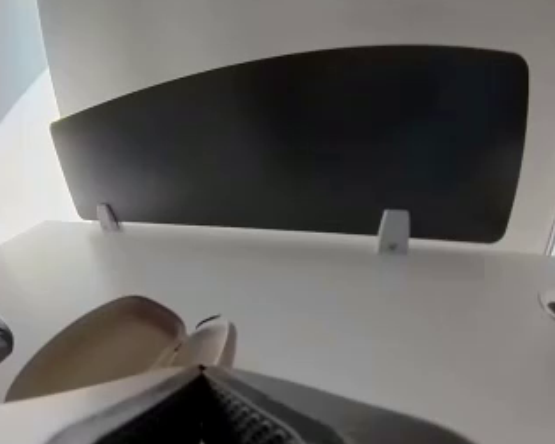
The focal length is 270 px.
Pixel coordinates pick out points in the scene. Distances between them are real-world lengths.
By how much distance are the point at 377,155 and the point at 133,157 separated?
0.375m

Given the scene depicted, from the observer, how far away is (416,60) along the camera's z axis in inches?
10.52

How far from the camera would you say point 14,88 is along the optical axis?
0.478 m

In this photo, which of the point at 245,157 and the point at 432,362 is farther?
the point at 245,157

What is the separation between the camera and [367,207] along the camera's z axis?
0.356 metres

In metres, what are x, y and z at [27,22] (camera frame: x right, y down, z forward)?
(-0.707, -0.644, 0.467)

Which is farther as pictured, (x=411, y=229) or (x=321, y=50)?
(x=411, y=229)

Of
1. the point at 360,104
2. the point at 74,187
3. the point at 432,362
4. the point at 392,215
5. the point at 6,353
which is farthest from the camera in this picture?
the point at 74,187

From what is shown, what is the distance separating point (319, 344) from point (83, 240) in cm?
49.2

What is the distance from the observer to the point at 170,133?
368 mm

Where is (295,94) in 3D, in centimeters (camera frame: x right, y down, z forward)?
(2.6, -15.3, 31.2)

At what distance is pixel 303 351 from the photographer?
0.755 ft

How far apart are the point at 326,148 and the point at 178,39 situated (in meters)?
0.428

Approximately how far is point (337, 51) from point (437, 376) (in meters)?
0.331

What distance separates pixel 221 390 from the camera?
88mm

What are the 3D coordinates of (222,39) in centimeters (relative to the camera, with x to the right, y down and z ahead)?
(-9.2, -37.1, 47.4)

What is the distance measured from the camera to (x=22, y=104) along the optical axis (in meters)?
0.507

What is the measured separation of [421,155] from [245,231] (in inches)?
10.83

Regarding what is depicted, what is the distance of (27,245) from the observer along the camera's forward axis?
0.442 m

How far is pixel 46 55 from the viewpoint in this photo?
53.5 centimetres

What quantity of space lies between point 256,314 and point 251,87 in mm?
272

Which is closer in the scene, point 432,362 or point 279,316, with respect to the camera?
point 432,362

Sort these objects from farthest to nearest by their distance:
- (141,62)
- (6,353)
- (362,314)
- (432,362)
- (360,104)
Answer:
(141,62) > (360,104) > (362,314) > (432,362) > (6,353)
